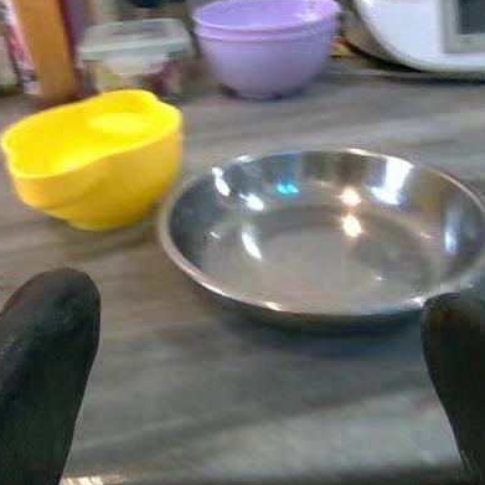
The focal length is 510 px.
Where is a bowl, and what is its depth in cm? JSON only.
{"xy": [93, 163], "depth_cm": 25.5}
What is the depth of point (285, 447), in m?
0.18
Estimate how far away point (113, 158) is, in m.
0.26
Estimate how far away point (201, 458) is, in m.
0.18
